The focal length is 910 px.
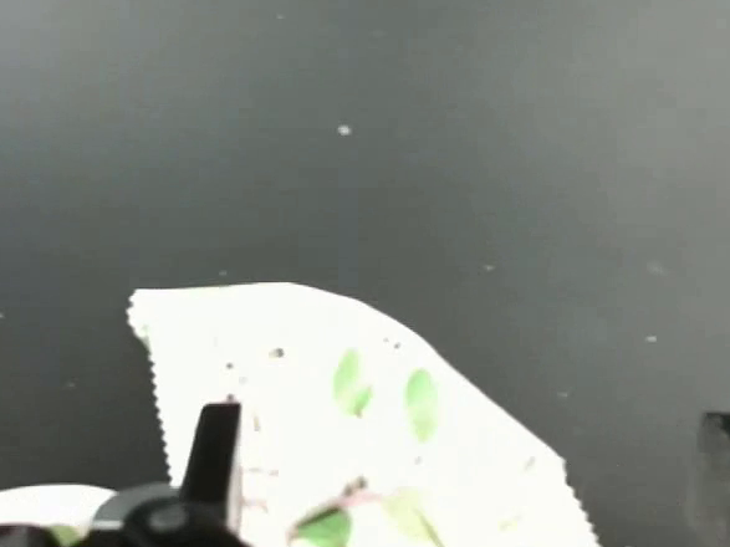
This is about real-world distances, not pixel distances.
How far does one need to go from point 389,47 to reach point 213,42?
49 mm

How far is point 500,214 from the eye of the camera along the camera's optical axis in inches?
9.93

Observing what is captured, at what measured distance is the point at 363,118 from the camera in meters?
0.255

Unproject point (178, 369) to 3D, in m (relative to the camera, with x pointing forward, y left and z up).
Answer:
(0.250, 0.052, -0.027)

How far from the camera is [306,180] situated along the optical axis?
25.5 cm

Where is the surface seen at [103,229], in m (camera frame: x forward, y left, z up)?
(0.257, 0.074, 0.012)

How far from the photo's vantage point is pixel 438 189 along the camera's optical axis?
25.3cm

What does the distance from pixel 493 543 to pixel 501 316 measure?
0.200 ft

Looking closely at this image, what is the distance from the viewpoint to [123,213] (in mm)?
257

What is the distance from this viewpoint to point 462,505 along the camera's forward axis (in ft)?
0.780

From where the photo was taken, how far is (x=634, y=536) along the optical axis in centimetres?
24.8

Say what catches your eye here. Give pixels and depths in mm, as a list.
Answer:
- cloth (373, 424): 240 mm

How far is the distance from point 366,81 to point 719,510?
0.485 ft

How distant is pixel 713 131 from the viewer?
0.823 feet

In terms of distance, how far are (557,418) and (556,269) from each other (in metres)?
0.040
